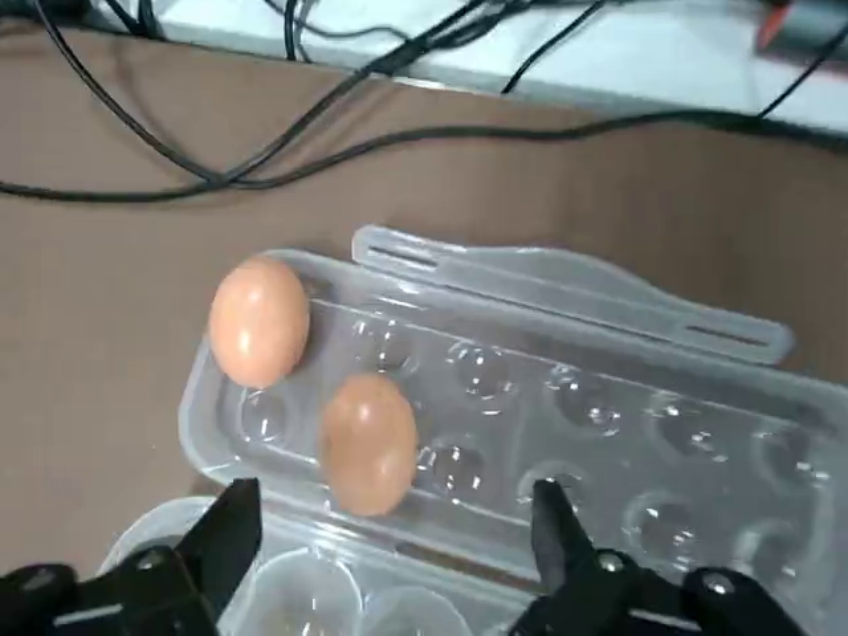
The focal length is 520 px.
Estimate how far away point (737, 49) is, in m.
0.27
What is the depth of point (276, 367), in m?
0.22
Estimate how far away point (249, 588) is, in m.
0.22
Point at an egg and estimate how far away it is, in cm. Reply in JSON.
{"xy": [260, 305], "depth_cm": 21.7}
